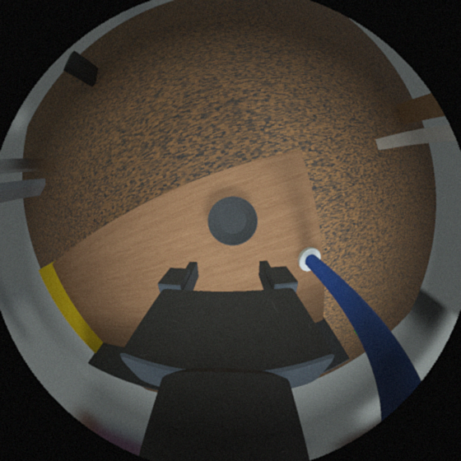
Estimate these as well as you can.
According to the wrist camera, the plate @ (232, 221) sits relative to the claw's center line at 0.4 centimeters up.
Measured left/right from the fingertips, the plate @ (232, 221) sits 0.9 centimeters right.
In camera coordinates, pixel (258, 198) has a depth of 45.4 centimeters.
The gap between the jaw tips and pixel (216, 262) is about 35.8 centimeters.
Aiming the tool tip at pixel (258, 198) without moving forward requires 9.0 centimeters right and 7.4 centimeters up.
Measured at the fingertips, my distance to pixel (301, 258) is 41.4 centimeters.
